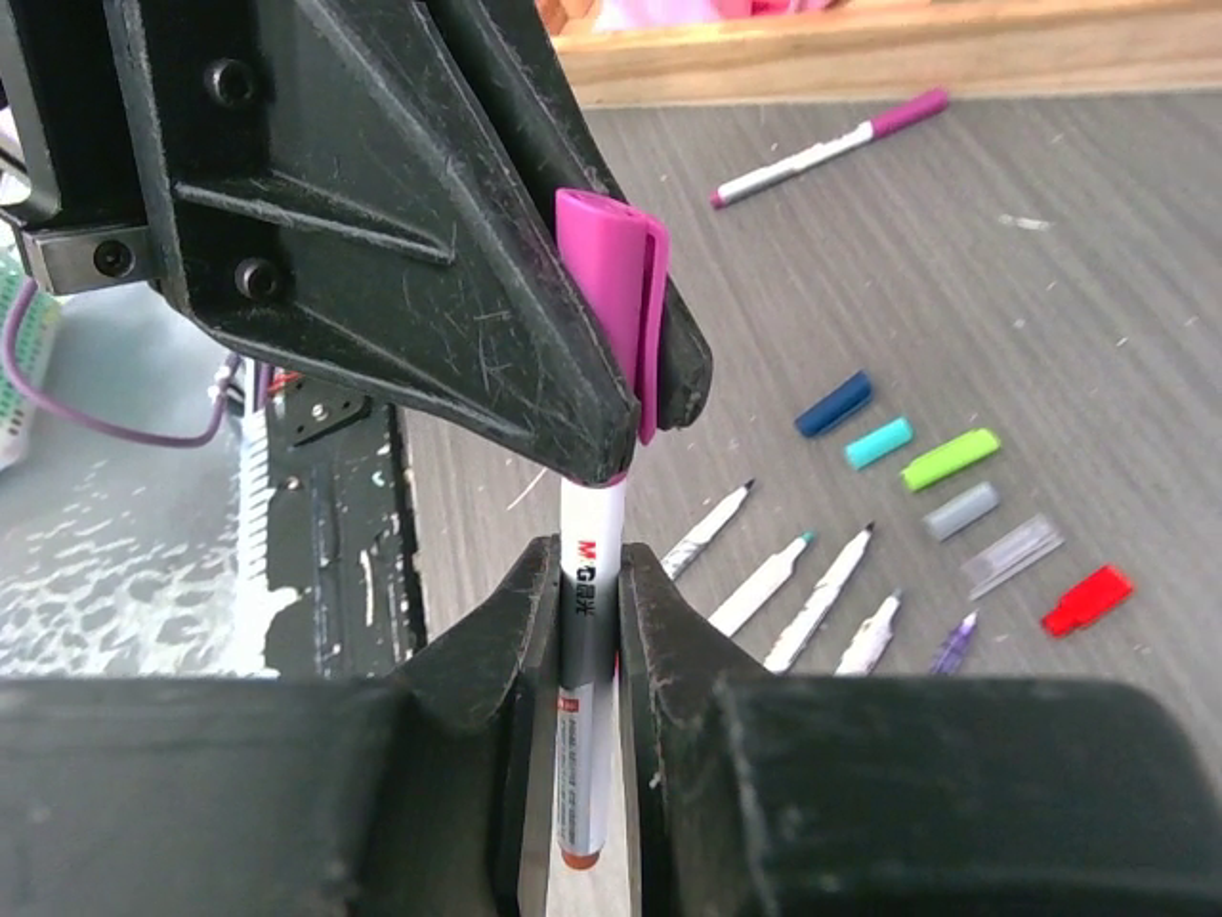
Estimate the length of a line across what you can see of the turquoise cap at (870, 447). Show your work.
Real span ≈ 3.2 cm
Edges: (849, 459), (909, 426)
Apparent span = sqrt((909 - 849)^2 + (459 - 426)^2) = 68 px
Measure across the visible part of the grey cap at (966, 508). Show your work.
Real span ≈ 3.3 cm
Edges: (929, 532), (995, 490)
Apparent span = sqrt((995 - 929)^2 + (532 - 490)^2) = 78 px
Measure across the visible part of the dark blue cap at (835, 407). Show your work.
Real span ≈ 4.1 cm
Edges: (801, 433), (870, 382)
Apparent span = sqrt((870 - 801)^2 + (433 - 382)^2) = 86 px
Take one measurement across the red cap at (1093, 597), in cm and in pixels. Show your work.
Real span ≈ 3.6 cm
Edges: (1047, 631), (1124, 575)
Apparent span = sqrt((1124 - 1047)^2 + (631 - 575)^2) = 95 px
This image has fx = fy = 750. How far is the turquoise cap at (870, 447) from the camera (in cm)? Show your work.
Distance from the camera = focal length * real span / apparent span = 750 * 3.2 / 68 = 35.3 cm
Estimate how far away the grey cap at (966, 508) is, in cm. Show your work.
Distance from the camera = focal length * real span / apparent span = 750 * 3.3 / 78 = 31.7 cm
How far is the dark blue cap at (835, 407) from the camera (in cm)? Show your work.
Distance from the camera = focal length * real span / apparent span = 750 * 4.1 / 86 = 35.8 cm
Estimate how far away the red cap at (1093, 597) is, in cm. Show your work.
Distance from the camera = focal length * real span / apparent span = 750 * 3.6 / 95 = 28.4 cm
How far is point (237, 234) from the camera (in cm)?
11.9
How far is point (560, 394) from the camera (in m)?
0.10
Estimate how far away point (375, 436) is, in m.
0.50
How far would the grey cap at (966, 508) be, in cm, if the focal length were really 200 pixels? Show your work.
Distance from the camera = focal length * real span / apparent span = 200 * 3.3 / 78 = 8.5 cm
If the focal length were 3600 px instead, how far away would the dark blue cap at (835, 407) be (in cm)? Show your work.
Distance from the camera = focal length * real span / apparent span = 3600 * 4.1 / 86 = 171.6 cm
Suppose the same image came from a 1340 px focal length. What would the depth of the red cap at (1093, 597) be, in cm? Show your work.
Distance from the camera = focal length * real span / apparent span = 1340 * 3.6 / 95 = 50.8 cm
